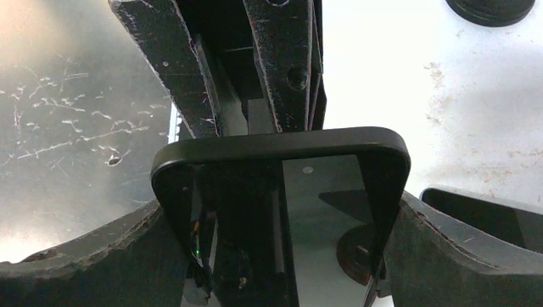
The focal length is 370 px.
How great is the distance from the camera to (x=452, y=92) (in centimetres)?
40.6

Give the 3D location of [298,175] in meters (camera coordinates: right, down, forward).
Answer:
(0.007, 0.006, 0.100)

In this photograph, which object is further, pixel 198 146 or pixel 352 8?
pixel 352 8

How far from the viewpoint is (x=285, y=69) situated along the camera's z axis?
133mm

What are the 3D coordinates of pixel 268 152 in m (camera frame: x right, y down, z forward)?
(-0.001, 0.000, 0.093)

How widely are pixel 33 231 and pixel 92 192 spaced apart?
0.221 ft

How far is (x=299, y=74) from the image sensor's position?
0.446 feet

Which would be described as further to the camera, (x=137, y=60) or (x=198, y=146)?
(x=137, y=60)

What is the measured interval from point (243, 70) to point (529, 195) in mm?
351

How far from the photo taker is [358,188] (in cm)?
10.4

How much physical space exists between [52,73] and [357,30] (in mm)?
376

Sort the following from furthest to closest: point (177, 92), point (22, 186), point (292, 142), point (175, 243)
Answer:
point (22, 186), point (177, 92), point (175, 243), point (292, 142)

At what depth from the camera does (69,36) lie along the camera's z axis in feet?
1.532

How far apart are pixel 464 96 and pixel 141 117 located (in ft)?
1.207

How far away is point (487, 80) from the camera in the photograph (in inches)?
16.09

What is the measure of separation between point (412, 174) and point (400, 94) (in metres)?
0.095

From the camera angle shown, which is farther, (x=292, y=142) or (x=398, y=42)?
(x=398, y=42)

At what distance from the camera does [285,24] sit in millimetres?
120

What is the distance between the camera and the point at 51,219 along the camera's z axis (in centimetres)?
38.3

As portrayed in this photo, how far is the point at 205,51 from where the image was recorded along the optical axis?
0.438 ft

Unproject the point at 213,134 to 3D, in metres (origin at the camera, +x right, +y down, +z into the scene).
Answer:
(-0.023, -0.008, 0.150)

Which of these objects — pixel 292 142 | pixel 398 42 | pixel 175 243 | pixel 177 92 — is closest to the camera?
pixel 292 142

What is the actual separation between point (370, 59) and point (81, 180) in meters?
0.350
